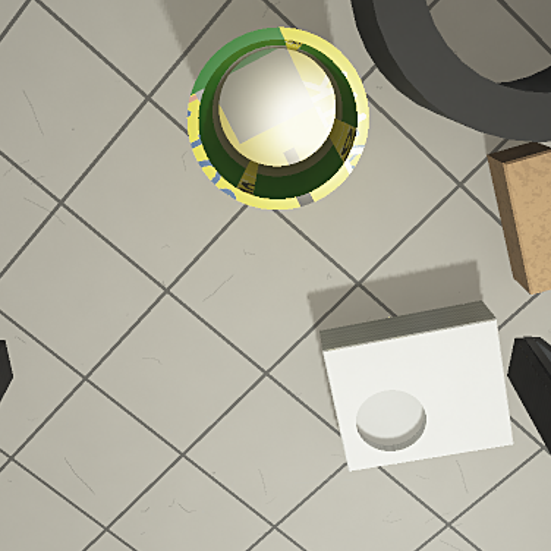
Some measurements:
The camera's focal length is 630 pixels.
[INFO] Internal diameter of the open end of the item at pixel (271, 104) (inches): 1.9 inches
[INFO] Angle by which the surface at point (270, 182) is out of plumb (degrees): 4 deg
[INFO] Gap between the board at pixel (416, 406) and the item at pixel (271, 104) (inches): 2.6 inches
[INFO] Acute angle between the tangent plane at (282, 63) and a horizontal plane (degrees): 0 deg
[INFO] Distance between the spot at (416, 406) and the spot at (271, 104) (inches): 5.2 inches
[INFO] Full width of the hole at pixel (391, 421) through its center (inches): 1.1 inches
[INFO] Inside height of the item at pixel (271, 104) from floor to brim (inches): 1.7 inches
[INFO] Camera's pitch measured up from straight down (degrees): 21 deg
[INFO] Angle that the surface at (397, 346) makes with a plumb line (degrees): 89 deg
